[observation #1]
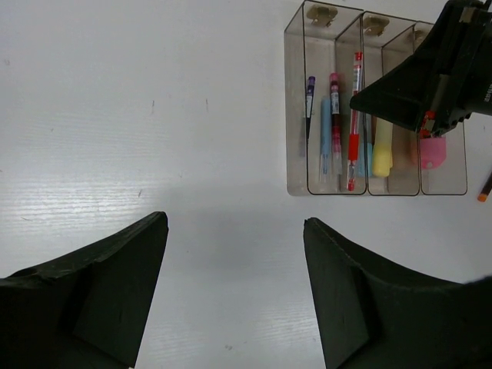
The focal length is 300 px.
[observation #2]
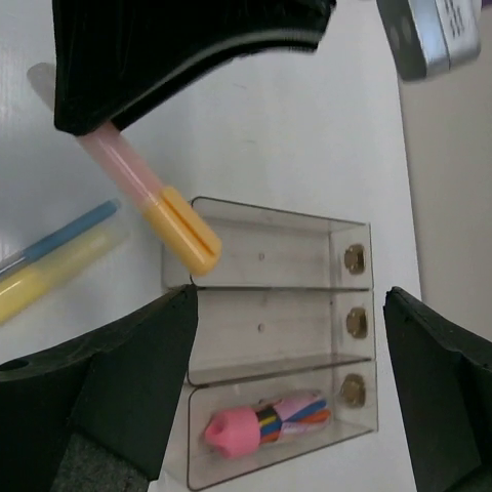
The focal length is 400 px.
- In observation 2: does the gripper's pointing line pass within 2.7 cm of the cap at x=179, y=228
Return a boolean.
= false
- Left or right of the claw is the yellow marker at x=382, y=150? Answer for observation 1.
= right
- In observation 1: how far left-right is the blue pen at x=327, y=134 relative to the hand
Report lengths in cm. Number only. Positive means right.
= +11.2
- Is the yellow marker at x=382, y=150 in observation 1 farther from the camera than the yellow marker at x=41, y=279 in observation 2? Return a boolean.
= true
